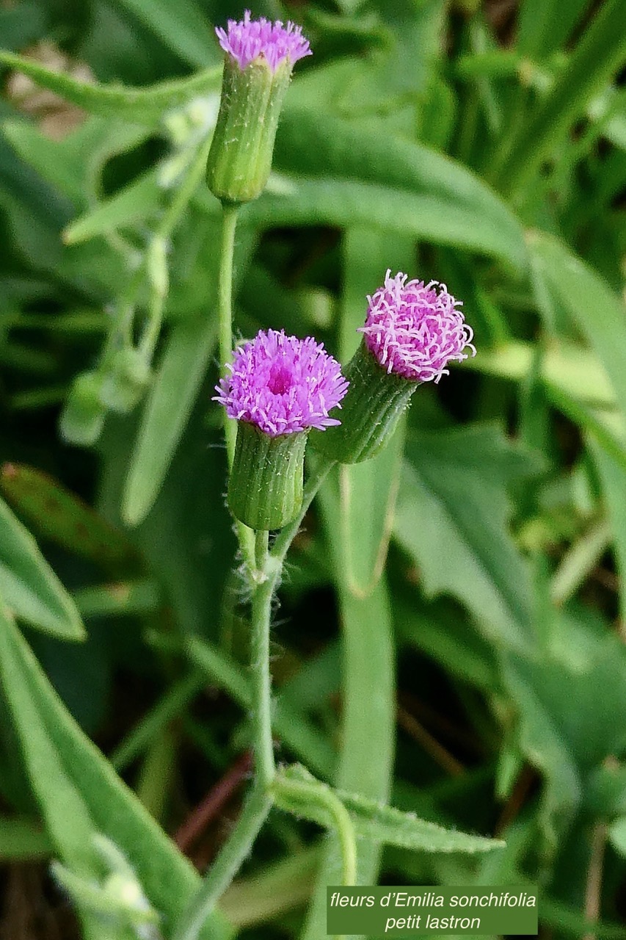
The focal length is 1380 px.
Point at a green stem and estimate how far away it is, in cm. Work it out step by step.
Location: (226, 352)
Edges: (223, 205), (248, 576)
Apparent span = √((248 − 223)² + (576 − 205)²) = 372 px
True span ≈ 2.6 cm
Distance from the camera = focal length × true span / apparent span = 1380 × 2.6 / 372 = 9.6 cm
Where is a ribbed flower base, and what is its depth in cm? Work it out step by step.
Location: (246, 129)
Edges: (230, 202), (261, 57)
Apparent span = √((261 − 230)² + (202 − 57)²) = 148 px
True span ≈ 1.1 cm
Distance from the camera = focal length × true span / apparent span = 1380 × 1.1 / 148 = 10.3 cm
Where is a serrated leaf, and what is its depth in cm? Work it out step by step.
Location: (380, 819)
Edges: (277, 788), (502, 846)
Apparent span = √((502 − 277)² + (846 − 788)²) = 232 px
True span ≈ 1.7 cm
Distance from the camera = focal length × true span / apparent span = 1380 × 1.7 / 232 = 10.1 cm
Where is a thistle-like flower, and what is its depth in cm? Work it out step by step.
Location: (275, 422)
Edges: (257, 527), (290, 338)
Apparent span = √((290 − 257)² + (527 − 338)²) = 192 px
True span ≈ 1.2 cm
Distance from the camera = focal length × true span / apparent span = 1380 × 1.2 / 192 = 8.6 cm
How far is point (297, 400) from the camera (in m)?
0.086
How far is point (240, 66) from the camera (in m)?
0.095
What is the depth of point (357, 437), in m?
0.093
